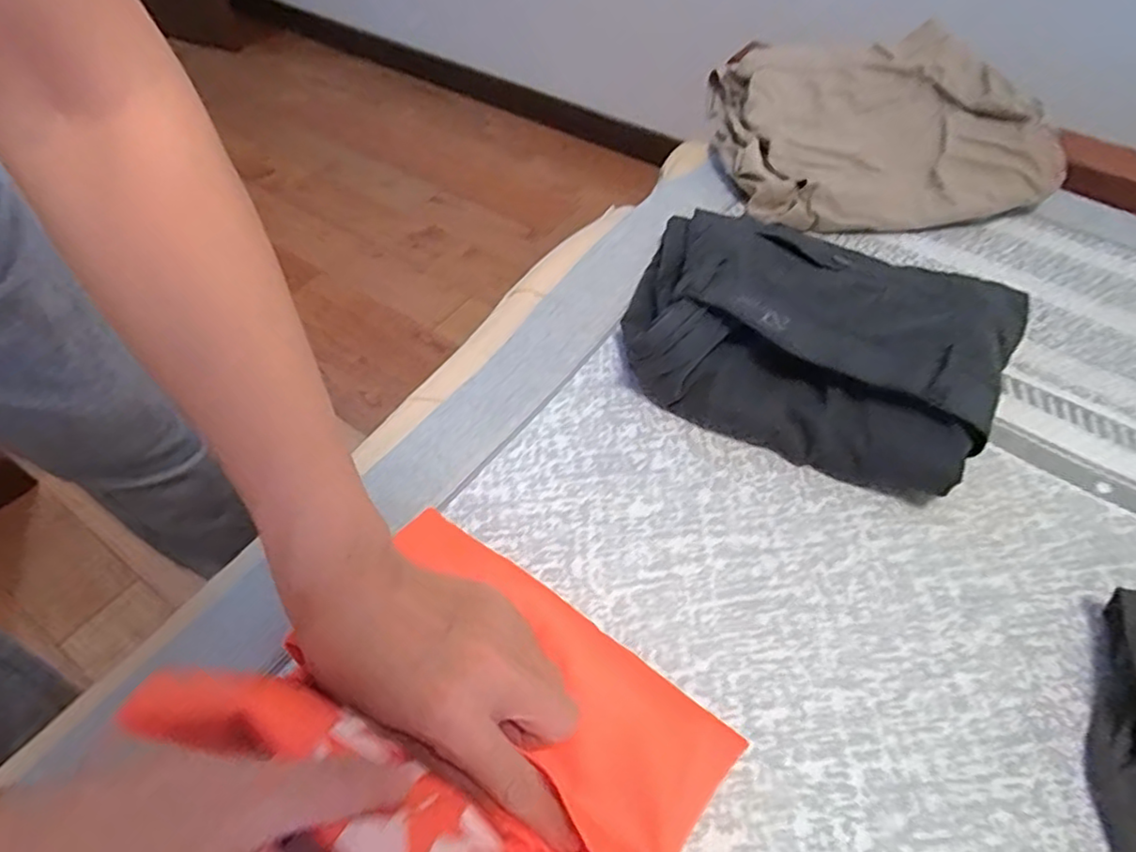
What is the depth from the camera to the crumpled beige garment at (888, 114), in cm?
61.0
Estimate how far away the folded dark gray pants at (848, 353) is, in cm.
46.0
